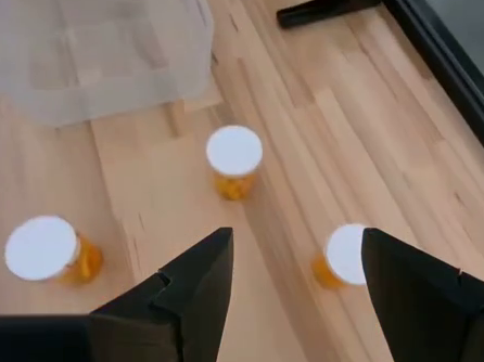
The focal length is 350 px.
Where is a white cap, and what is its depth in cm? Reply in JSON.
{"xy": [43, 245], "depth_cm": 23.9}
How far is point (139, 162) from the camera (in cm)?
34.1
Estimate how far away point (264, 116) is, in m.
0.376
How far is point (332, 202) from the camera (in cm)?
34.5
